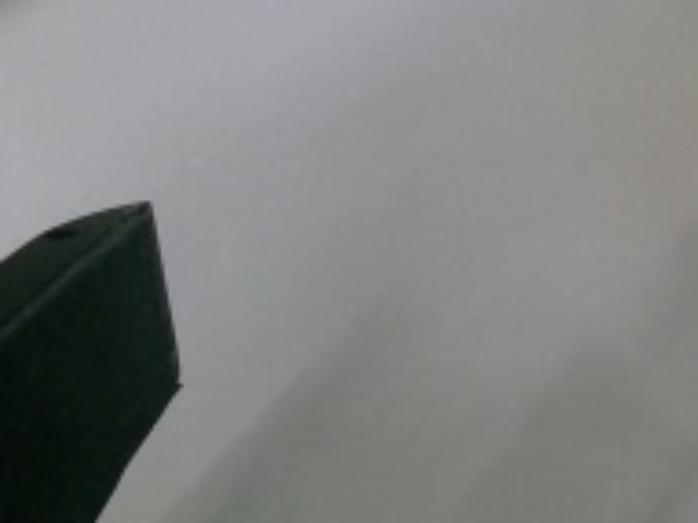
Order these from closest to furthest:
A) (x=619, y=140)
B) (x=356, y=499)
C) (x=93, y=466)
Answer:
(x=93, y=466), (x=356, y=499), (x=619, y=140)

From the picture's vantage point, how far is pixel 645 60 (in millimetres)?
149

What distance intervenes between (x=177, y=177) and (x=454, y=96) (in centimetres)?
5.4

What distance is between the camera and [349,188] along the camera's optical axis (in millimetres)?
145

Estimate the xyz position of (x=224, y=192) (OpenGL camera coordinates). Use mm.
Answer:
(-22, 13, -148)

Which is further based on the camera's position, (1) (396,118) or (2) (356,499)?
(1) (396,118)

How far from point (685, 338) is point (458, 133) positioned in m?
0.055

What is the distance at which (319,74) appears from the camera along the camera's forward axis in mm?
158

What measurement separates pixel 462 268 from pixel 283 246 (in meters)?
0.031

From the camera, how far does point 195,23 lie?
0.167 meters

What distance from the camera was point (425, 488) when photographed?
11.9cm

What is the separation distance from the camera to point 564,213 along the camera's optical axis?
13.7cm

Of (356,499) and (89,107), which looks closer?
(356,499)

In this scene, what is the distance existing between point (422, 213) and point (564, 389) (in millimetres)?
40

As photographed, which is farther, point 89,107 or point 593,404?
point 89,107

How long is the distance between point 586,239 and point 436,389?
0.037 m

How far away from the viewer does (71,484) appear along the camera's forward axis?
0.083 meters

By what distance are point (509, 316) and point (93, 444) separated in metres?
0.069

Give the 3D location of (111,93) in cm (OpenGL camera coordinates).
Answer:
(-4.5, 3.3, -16.2)

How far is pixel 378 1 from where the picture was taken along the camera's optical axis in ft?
0.538

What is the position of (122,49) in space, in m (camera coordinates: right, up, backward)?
(-0.044, 0.042, -0.166)

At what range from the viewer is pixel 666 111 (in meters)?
0.143

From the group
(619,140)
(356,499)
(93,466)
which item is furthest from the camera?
(619,140)
